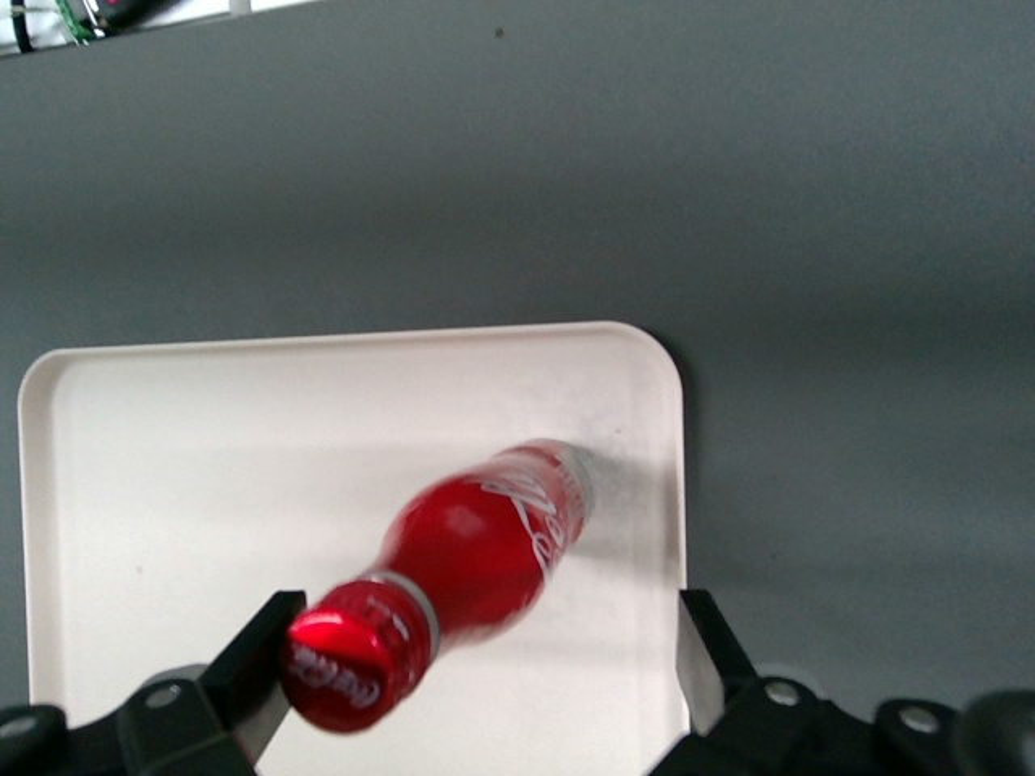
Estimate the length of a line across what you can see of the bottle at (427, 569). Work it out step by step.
Actual size ~ 3.8 cm
Opposite edges: (393, 522), (478, 639)
Size in the image = sqrt((478 - 393)**2 + (639 - 522)**2) = 145 px
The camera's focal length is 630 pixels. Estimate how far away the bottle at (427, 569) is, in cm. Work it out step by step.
Depth = focal length * actual size / size in the image = 630 * 3.8 / 145 = 16.5 cm
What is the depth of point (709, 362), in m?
0.291
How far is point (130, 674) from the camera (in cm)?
36.2
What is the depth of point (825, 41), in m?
0.275
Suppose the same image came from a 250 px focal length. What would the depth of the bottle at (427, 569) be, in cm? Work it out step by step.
Depth = focal length * actual size / size in the image = 250 * 3.8 / 145 = 6.6 cm
